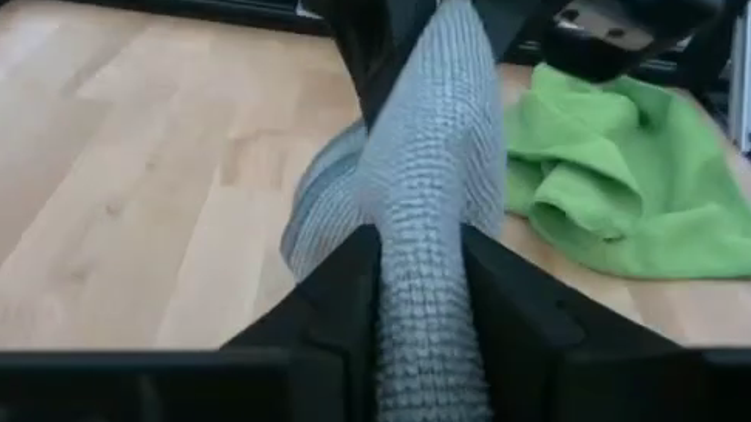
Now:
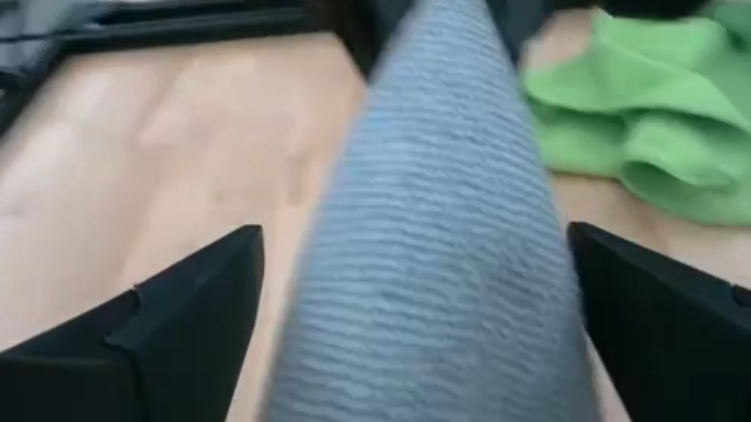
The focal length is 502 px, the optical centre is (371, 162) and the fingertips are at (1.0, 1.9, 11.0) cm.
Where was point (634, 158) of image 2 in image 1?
[544, 200]
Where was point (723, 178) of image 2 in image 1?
[615, 232]
